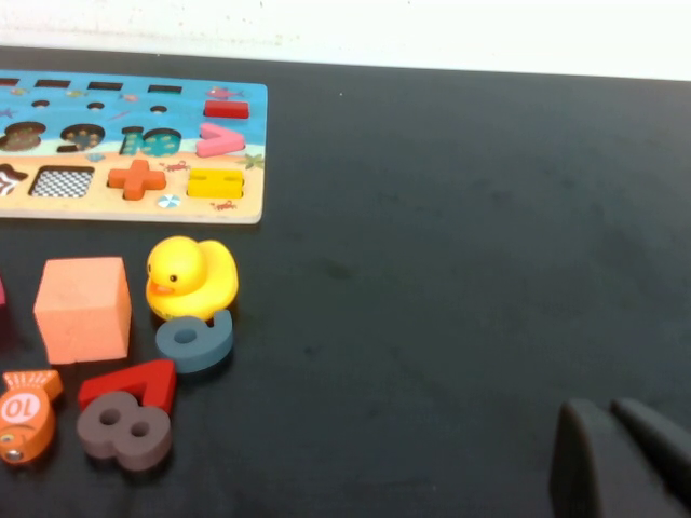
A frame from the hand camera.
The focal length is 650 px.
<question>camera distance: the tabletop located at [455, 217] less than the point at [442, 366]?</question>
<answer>no</answer>
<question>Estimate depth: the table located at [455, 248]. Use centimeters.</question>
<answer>35.8 cm</answer>
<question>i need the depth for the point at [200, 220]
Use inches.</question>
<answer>13.7 in</answer>
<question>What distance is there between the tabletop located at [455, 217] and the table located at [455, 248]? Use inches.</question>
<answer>1.1 in</answer>
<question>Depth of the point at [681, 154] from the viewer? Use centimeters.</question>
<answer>46.3 cm</answer>
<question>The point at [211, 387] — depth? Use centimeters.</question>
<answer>27.1 cm</answer>
